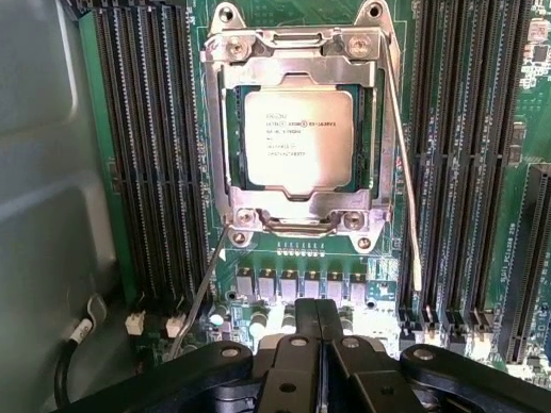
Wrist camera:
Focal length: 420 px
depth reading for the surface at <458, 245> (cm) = 17.7
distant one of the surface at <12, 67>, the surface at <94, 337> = surface at <94, 337>
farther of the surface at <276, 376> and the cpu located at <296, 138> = cpu located at <296, 138>
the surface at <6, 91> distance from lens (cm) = 14.1
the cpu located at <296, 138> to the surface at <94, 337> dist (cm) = 13.3
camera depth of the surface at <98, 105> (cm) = 18.1
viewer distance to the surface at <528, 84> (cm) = 15.4
